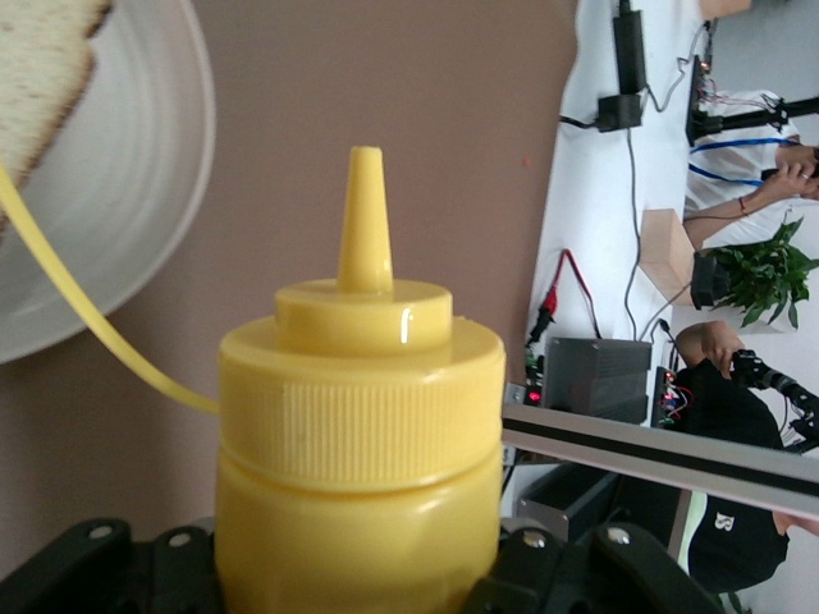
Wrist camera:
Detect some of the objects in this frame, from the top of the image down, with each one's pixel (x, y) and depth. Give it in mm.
bread slice: [47, 58], 171 mm
black power adapter: [622, 110], 655 mm
white plate: [126, 178], 199 mm
cardboard box: [667, 250], 826 mm
aluminum extrusion bar: [749, 475], 341 mm

